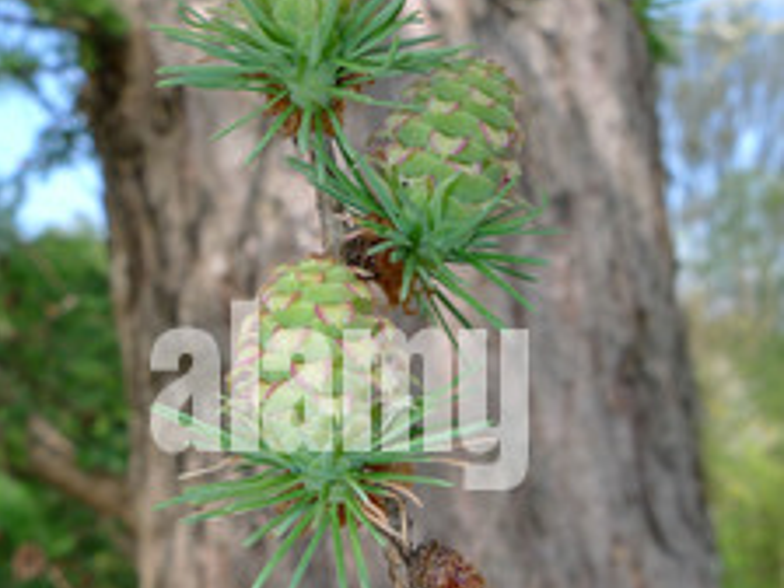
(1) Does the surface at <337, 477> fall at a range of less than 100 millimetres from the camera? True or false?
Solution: False.
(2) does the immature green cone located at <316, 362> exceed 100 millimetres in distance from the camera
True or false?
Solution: True.
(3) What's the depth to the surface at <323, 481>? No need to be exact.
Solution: 198 millimetres.
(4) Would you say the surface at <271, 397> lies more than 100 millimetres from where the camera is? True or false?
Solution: True.
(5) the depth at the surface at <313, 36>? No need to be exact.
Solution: 201 millimetres.
